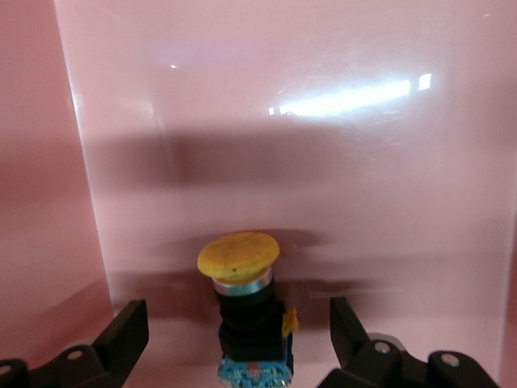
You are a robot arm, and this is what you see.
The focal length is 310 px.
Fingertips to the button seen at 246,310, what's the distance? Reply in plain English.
Straight-line range from the fingertips to the button seen at 246,310: 16 millimeters.

